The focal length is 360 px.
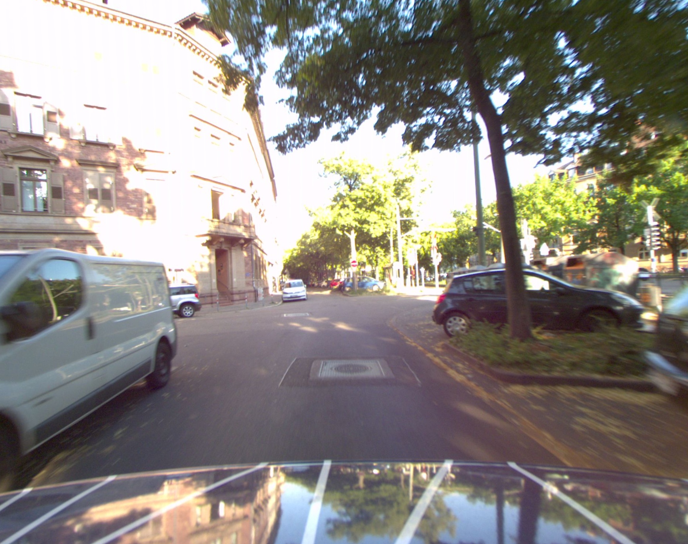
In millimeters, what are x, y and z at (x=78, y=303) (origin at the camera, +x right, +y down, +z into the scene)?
(-2703, 324, 3496)

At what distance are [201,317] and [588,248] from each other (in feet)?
209

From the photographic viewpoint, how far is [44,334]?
3.17m

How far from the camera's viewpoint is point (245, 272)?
25818 mm

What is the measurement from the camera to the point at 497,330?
287 inches

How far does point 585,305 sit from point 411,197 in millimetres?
29628

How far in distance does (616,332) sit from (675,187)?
4491 cm

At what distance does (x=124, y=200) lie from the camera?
19513 millimetres

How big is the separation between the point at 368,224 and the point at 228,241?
12.7 m

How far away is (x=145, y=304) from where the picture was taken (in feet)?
16.2

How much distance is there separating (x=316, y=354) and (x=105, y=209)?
692 inches

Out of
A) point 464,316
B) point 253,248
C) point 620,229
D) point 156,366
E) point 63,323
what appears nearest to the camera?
point 63,323

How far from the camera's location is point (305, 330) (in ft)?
36.1

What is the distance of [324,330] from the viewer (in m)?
10.8

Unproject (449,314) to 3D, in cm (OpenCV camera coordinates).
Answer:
(228, 94, 796)

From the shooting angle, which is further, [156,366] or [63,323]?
[156,366]

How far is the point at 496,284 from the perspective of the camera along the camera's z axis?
7.85m

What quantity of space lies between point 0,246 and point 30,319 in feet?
64.2

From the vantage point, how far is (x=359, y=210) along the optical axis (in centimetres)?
3240

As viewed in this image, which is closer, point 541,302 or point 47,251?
point 541,302

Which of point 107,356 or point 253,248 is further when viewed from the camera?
point 253,248

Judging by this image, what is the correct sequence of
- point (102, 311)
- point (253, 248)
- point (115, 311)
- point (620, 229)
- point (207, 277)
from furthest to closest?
point (620, 229)
point (253, 248)
point (207, 277)
point (115, 311)
point (102, 311)

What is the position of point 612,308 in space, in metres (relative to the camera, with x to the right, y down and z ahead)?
(4.93, 0.69, 6.86)
